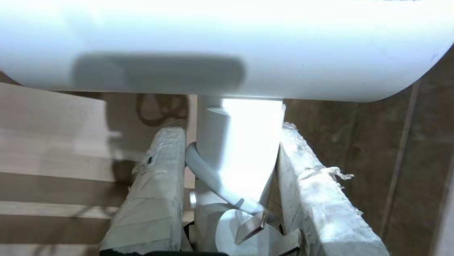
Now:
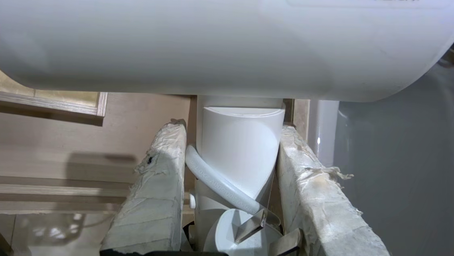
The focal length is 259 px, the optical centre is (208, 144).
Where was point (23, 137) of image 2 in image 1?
[2, 116]
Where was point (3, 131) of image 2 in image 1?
out of view
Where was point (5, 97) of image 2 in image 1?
out of view
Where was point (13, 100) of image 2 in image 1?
out of view
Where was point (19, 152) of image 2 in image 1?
out of view
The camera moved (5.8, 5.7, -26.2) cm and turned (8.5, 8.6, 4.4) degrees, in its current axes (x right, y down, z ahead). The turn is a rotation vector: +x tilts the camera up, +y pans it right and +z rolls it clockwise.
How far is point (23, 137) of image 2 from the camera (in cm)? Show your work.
Match in image 1: (2, 116)
Lens distortion: small
Without the rotation = (2, 116) rotated by (-8.5, -8.6, -4.4) degrees = (-71, 173)
Shift in x = -71 - 23 = -94 px
Pixels from centre = -71 - 208 = -279 px
Depth = (focal length × move right - pixels from centre × move ahead) / shift = (259 × 5.8 - (-279) × (-26.2)) / (-94) = (1502.2 - 7309.8) / (-94) = -5807.6 / (-94) = 61.8 cm
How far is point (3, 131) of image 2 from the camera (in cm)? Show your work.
Match in image 1: out of view, so can't triangulate
Depth by eye ≈ 60.2 cm
